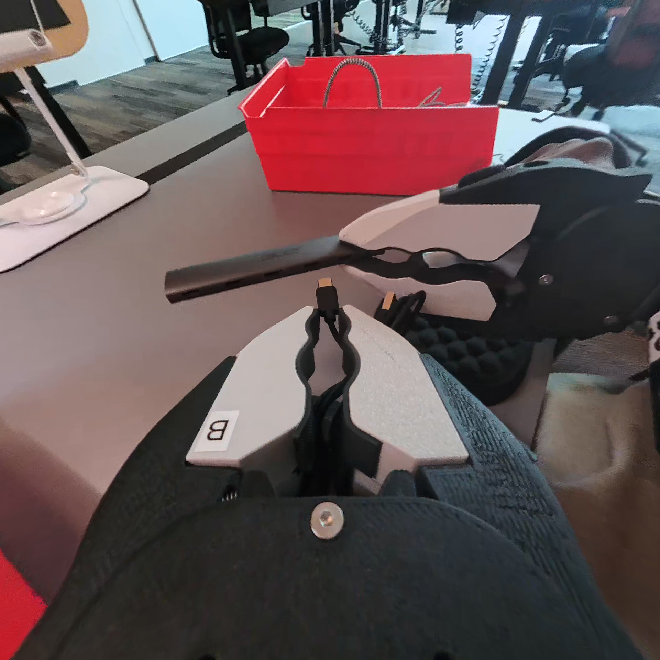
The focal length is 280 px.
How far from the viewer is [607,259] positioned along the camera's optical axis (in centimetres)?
12.0

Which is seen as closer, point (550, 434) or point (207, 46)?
point (550, 434)

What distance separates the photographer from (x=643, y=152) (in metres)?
1.726

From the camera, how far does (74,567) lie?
47 mm

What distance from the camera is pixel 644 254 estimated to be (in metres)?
0.115

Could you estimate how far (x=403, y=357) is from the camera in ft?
0.307

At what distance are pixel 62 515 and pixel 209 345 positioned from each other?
0.144 metres

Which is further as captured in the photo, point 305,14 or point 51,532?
point 305,14

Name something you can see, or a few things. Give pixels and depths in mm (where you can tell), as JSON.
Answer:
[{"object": "red bin", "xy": [371, 143], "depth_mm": 322}, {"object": "dark grey hub", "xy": [250, 271], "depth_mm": 147}, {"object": "black usb-c cable", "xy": [325, 296]}, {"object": "dark table", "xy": [107, 285], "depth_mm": 305}]

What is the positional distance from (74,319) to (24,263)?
0.142m

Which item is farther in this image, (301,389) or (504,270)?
(504,270)

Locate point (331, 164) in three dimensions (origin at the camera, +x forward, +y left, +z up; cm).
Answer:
(35.2, -0.2, 21.1)

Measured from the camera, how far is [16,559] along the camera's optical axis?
0.556 feet

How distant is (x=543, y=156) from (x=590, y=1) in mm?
1684

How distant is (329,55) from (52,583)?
382.5cm

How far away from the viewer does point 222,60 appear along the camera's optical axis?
3576mm

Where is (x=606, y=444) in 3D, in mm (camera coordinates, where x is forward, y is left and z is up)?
(177, -177, -74)

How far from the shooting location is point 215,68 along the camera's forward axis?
3.400 meters
